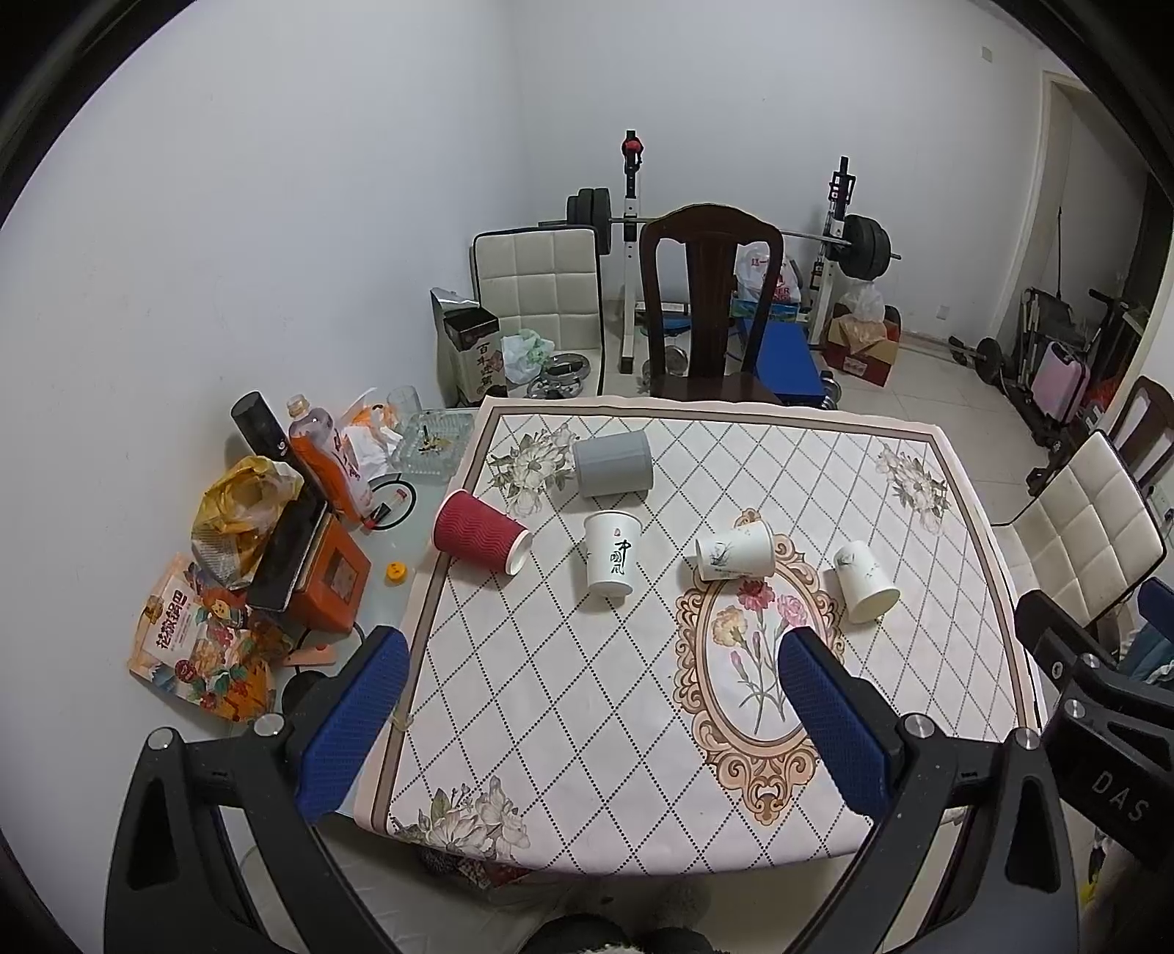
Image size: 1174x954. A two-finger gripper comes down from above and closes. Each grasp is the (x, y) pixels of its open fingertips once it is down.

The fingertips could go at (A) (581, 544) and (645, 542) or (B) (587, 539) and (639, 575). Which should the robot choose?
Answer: A

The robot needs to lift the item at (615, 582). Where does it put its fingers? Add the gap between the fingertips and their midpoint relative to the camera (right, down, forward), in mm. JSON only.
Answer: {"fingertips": [[579, 556], [646, 556]], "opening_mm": 81, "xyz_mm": [28, 72, 542]}

